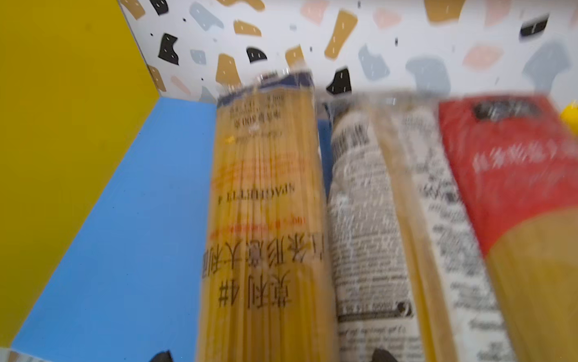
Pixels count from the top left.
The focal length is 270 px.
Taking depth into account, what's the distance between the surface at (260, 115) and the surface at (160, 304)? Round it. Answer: About 12 centimeters.
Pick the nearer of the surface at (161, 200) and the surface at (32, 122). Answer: The surface at (32, 122).
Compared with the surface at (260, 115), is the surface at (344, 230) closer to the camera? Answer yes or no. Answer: Yes.
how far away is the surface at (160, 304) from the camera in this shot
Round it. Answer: About 15 centimeters.
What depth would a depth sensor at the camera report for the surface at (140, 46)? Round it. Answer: About 39 centimeters.
